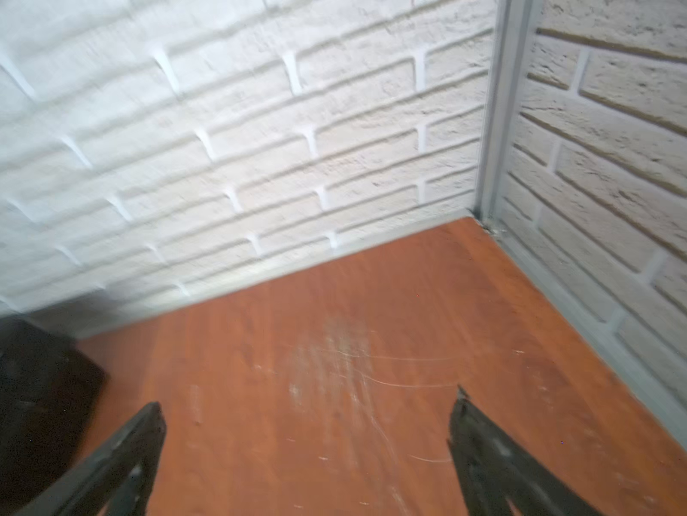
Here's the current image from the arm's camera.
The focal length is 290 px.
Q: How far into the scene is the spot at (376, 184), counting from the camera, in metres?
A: Approx. 0.488 metres
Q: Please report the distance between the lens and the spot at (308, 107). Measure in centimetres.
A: Approx. 39.0 centimetres
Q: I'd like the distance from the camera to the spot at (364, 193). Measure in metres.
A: Approx. 0.493 metres
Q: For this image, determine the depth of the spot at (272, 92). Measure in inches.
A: Approx. 14.5 inches
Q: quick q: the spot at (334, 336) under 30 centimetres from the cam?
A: No
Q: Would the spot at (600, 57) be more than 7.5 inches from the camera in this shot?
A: Yes
